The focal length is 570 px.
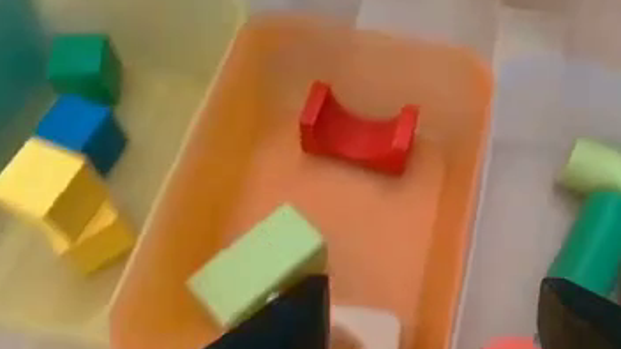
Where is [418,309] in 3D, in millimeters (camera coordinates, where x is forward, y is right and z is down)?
(279, 54, 68)

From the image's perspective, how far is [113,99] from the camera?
13.72 inches

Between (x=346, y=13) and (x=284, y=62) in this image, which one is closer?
(x=284, y=62)

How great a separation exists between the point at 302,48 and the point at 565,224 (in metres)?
0.17

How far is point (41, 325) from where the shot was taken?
28.1 centimetres

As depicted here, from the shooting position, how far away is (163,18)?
334mm

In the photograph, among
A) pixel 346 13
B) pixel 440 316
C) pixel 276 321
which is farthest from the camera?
pixel 346 13

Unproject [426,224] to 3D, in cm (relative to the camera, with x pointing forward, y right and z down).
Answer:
(30.5, 6.3, 2.7)

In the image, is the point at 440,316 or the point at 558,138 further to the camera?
the point at 558,138

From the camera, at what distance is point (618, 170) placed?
0.29m

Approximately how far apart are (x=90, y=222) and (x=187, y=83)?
118 millimetres

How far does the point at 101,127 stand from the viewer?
31.0cm

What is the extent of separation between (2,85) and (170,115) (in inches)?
3.36

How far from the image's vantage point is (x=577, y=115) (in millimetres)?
300

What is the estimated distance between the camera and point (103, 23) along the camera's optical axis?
348 millimetres

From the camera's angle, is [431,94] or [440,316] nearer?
[440,316]

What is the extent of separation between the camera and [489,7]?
0.39 m

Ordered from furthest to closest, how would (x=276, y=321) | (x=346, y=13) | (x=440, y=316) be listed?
(x=346, y=13)
(x=440, y=316)
(x=276, y=321)

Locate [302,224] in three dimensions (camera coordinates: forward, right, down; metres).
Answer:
(0.272, -0.003, 0.024)

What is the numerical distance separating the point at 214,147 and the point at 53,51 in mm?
119

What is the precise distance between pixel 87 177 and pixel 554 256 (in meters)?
0.23

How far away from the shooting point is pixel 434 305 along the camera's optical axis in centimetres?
25.3

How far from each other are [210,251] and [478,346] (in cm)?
14.3
